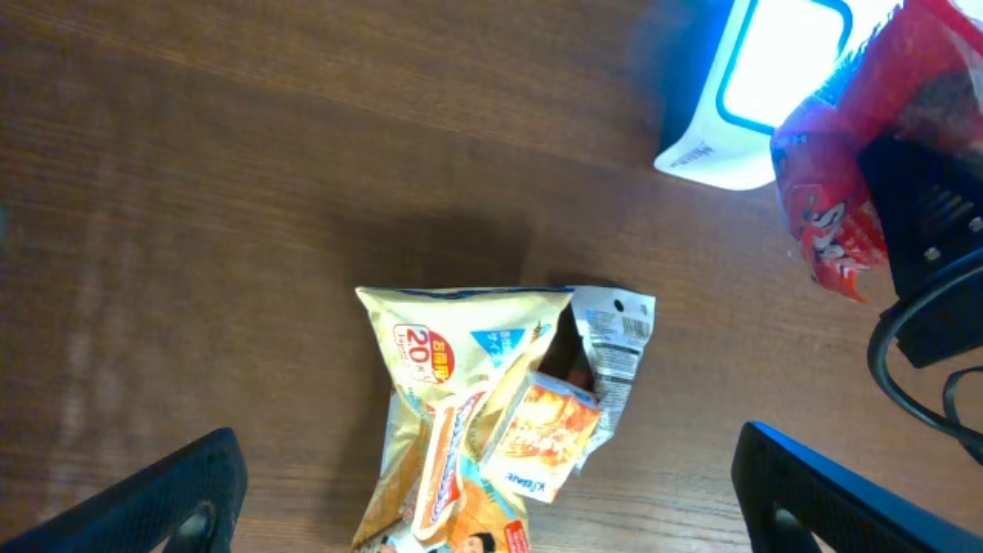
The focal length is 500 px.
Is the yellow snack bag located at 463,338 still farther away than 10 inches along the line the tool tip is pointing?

no

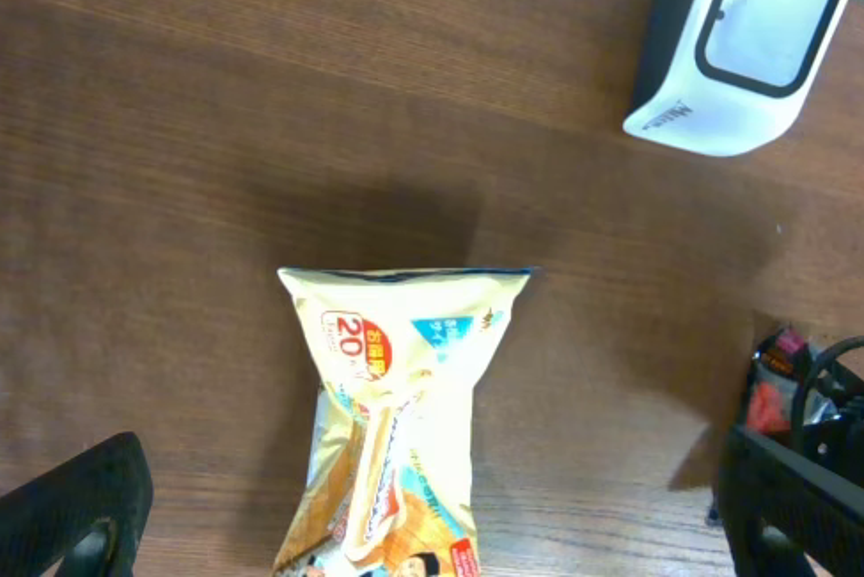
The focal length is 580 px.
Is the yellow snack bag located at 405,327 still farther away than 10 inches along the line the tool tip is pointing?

no

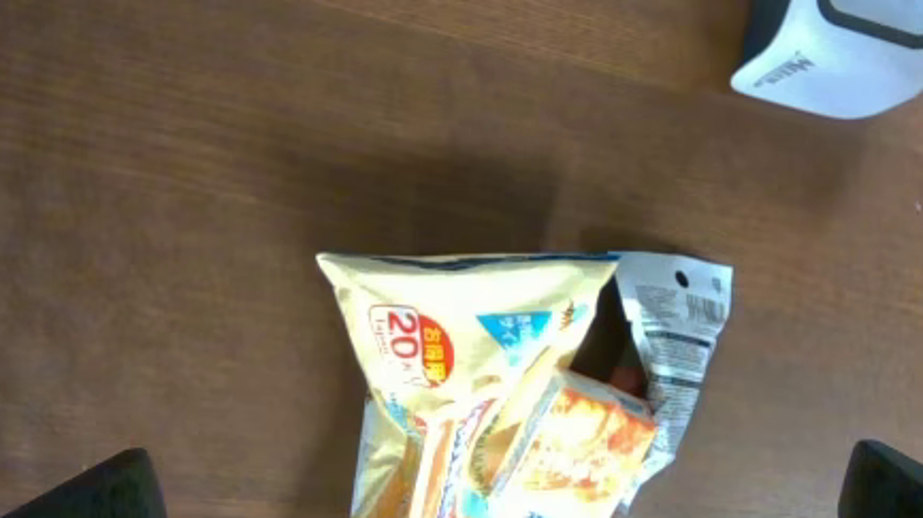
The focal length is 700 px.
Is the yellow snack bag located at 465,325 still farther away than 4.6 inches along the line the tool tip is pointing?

yes

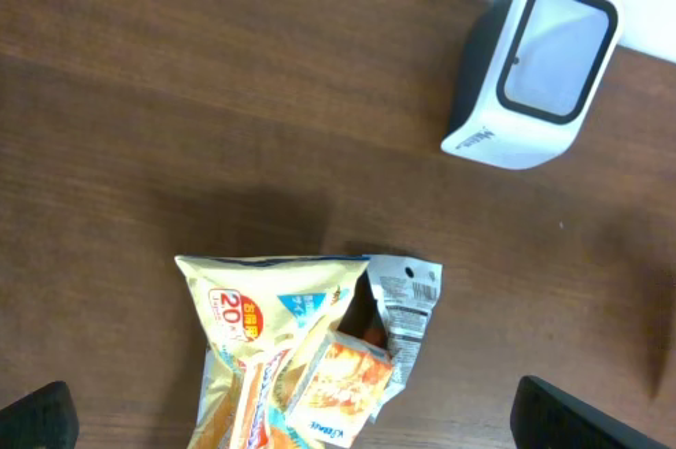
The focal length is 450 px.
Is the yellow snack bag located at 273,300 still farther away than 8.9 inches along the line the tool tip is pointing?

no

